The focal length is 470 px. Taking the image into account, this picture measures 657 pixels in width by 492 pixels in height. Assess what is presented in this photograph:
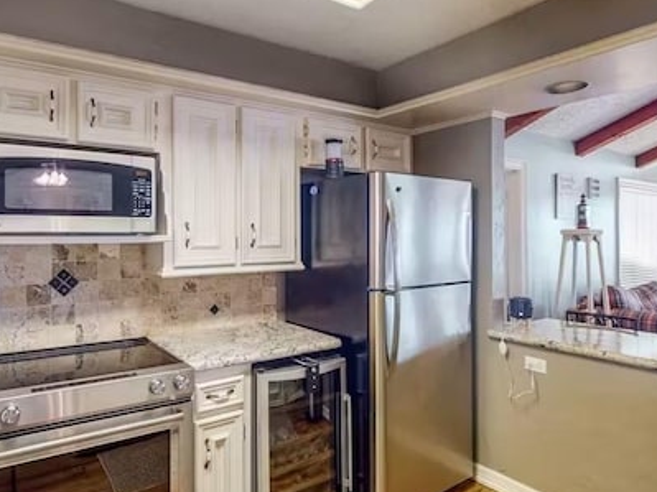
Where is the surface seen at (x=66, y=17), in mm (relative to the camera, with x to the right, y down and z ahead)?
(-1103, -964, 1926)

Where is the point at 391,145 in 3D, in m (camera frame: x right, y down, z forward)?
(0.41, -0.66, 3.12)

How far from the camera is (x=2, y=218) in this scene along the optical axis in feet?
5.80

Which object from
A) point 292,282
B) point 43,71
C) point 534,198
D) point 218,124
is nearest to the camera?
point 43,71

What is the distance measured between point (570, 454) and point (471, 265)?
109 cm

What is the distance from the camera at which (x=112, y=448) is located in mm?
1823

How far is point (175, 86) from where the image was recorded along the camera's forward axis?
2.24 meters

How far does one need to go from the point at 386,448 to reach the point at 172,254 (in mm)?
1440

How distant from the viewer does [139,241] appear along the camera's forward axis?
83.6 inches

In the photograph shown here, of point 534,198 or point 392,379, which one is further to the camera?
point 534,198

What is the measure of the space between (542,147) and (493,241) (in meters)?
2.58

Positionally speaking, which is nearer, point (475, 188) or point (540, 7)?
point (540, 7)

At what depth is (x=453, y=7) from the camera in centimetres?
215

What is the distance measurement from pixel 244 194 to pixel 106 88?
81 cm

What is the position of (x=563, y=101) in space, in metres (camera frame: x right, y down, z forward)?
(1.29, -0.80, 2.65)

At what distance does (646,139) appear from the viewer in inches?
225

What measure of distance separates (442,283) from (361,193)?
70 cm

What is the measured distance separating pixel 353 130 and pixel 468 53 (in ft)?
2.59

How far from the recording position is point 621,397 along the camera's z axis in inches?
91.3

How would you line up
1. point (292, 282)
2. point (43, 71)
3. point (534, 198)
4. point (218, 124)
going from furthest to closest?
point (534, 198) → point (292, 282) → point (218, 124) → point (43, 71)

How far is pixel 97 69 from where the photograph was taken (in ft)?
6.62

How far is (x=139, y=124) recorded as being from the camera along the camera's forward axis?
2131 millimetres
